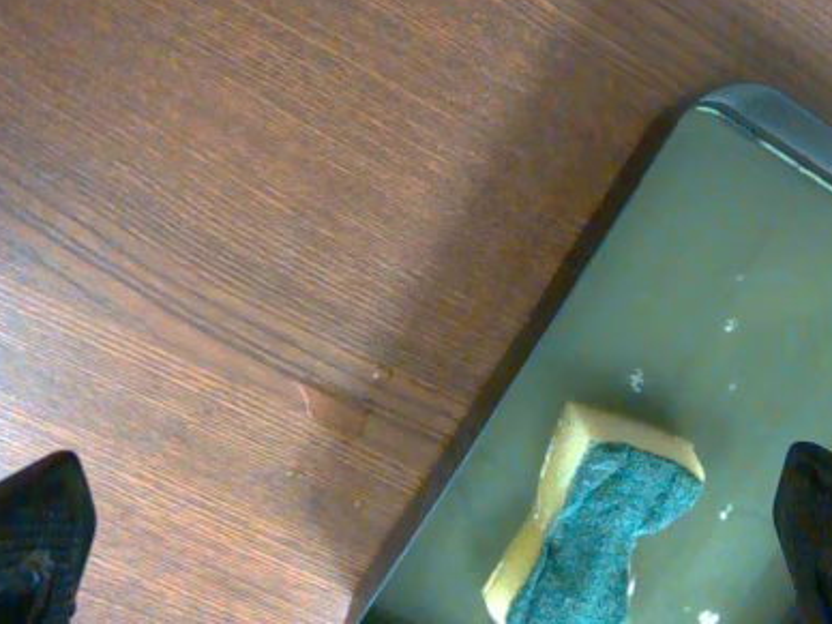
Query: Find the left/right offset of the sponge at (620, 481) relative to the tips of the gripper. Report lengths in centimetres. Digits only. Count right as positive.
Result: +6.7
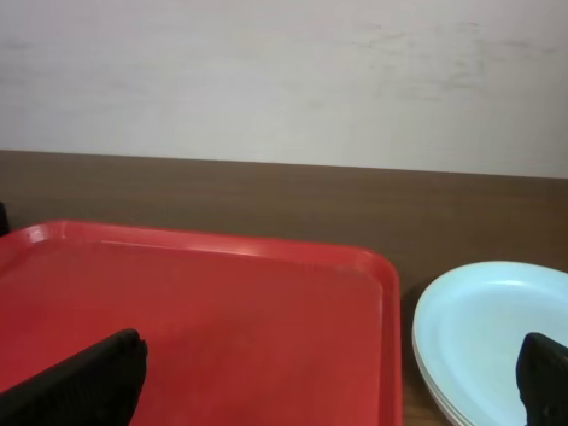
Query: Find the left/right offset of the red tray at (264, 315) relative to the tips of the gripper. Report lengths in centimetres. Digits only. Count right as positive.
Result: -5.7
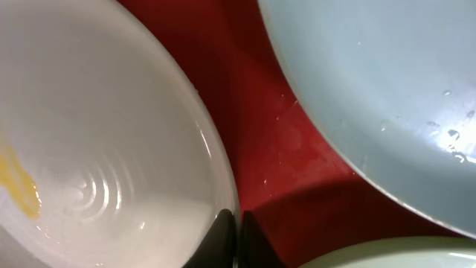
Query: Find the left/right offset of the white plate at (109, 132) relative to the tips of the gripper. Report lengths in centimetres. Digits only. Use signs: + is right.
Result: -5.6
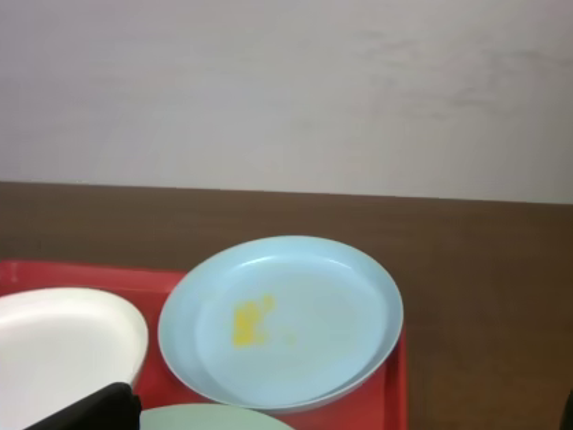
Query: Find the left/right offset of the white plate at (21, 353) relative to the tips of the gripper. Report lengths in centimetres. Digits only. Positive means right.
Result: -24.7
